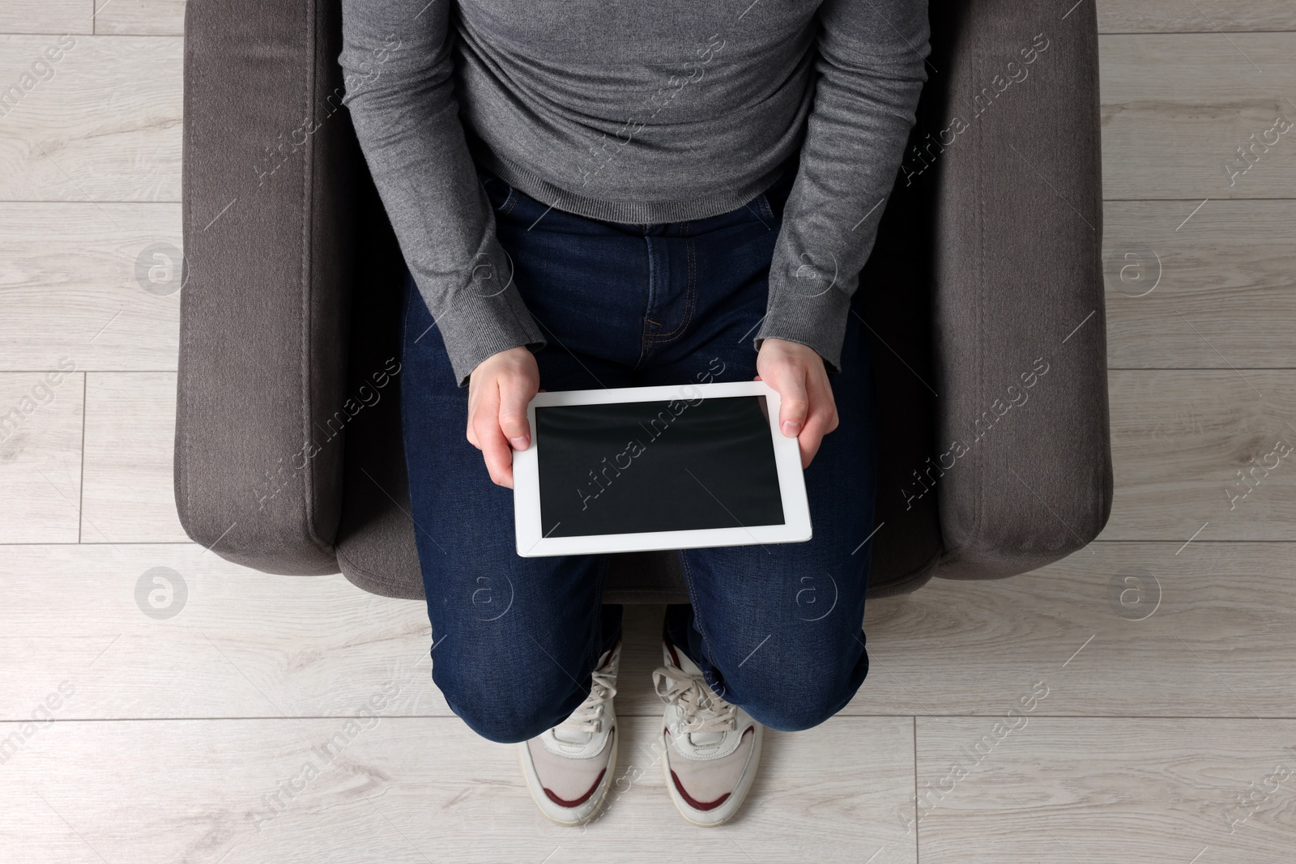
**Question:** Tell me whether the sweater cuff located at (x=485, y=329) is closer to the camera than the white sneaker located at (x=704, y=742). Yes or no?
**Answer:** yes

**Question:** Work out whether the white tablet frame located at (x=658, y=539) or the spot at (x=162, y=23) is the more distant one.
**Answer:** the spot at (x=162, y=23)

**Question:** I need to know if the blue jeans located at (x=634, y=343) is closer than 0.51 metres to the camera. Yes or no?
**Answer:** no

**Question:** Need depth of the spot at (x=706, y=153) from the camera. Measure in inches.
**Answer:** 41.1 inches

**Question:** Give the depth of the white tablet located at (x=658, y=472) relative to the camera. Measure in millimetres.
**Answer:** 983 millimetres

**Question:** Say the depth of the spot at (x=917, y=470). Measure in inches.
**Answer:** 44.1 inches

